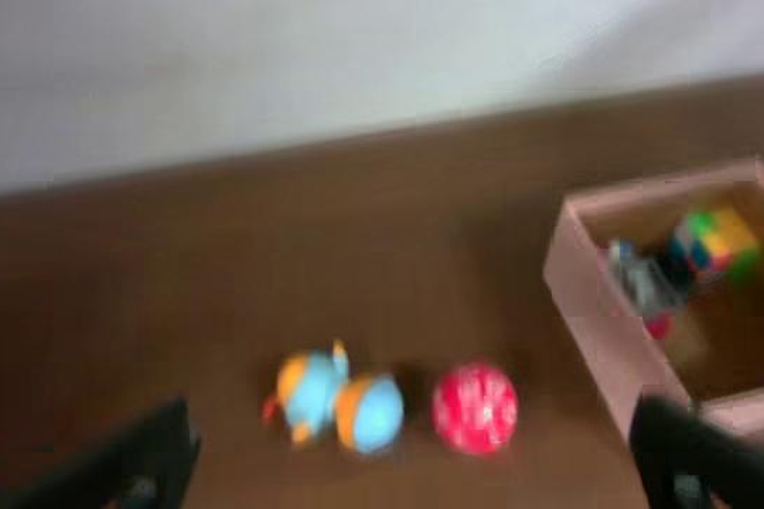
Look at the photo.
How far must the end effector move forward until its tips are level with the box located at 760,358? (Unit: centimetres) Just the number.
24.8
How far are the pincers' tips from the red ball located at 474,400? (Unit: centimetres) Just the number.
24.8
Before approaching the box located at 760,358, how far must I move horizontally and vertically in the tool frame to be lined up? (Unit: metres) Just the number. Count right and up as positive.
(+0.300, -0.184)
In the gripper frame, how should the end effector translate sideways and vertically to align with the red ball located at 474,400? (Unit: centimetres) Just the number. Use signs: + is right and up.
(+4.1, -16.6)
